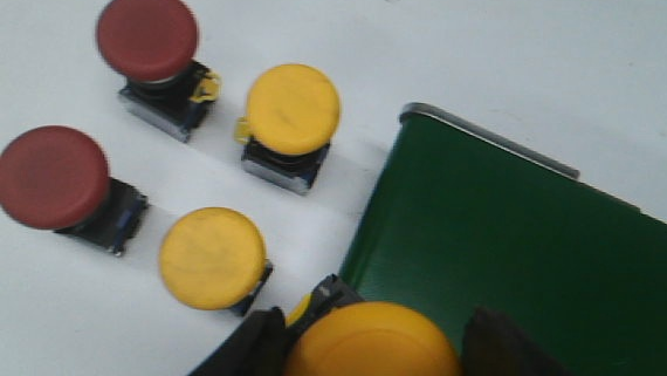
Which direction on screen, down or up, brings the round red mushroom-capped button seen at [53, 165] to the yellow-capped button seen at [212, 257]?
(a) up
(b) down
=> (b)
Given that the round red mushroom-capped button seen at [53, 165] won't move, must the yellow-capped button seen at [212, 257] go left or right to reach it?
(a) left
(b) right
=> (a)
Is the yellow-capped button seen at [212, 257] narrow enough to fit between gripper fingers that open to 0.019 m?
(a) No
(b) Yes
=> (a)
